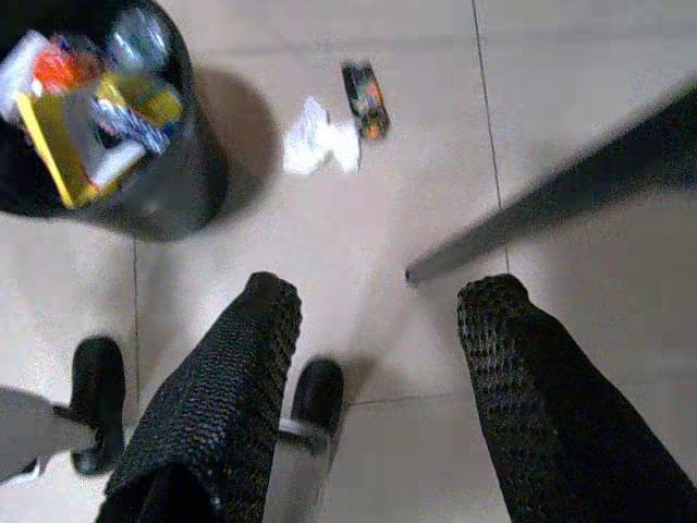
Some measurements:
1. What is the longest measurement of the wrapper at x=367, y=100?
~112 mm
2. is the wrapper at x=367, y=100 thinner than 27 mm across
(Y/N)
N
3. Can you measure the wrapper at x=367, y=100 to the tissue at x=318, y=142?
~93 mm
